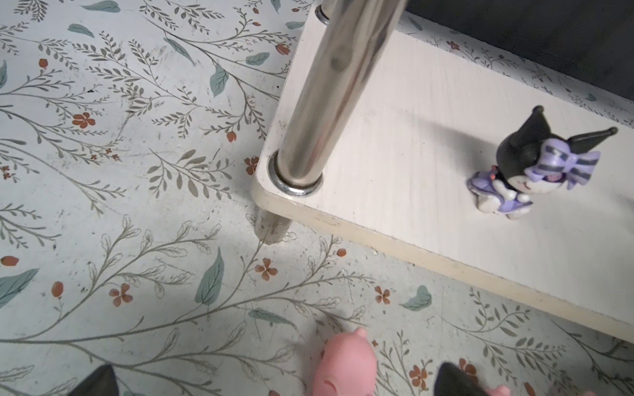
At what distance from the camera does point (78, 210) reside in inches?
7.20

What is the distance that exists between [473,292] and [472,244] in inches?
3.37

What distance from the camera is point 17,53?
22.1 cm

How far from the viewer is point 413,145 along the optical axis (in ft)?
0.720

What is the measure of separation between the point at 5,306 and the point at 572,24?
0.693m

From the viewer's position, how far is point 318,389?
0.170 metres

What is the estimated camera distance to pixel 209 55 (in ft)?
0.962

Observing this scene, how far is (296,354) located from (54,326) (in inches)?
5.19

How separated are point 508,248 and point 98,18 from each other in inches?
14.21

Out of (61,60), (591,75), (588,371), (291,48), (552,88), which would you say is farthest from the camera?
(591,75)

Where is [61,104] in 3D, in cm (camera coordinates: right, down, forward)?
(-18.8, -6.5, 21.3)

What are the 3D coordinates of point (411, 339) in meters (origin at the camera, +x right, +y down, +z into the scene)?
(0.060, 0.087, 0.222)

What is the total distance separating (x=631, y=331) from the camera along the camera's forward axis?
0.677ft

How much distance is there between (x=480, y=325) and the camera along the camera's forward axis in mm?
247

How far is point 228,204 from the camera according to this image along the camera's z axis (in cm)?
22.3

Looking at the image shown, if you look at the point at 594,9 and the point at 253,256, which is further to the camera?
the point at 594,9

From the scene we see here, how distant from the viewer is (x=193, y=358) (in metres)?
0.169

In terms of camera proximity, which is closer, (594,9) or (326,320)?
(326,320)

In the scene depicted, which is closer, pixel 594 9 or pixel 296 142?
pixel 296 142

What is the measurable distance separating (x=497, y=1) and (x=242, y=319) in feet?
1.758

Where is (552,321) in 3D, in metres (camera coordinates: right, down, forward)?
(0.178, 0.089, 0.274)

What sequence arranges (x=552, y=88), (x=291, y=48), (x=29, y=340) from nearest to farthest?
(x=29, y=340)
(x=291, y=48)
(x=552, y=88)

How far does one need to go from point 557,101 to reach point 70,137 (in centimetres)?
40.3
